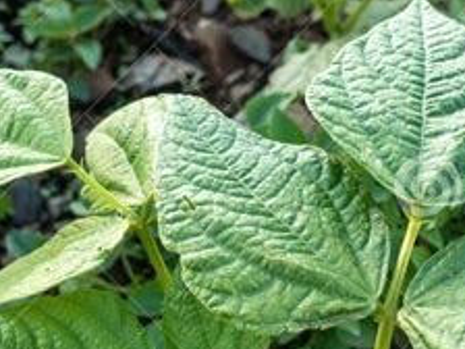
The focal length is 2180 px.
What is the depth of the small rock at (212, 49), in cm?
90.5
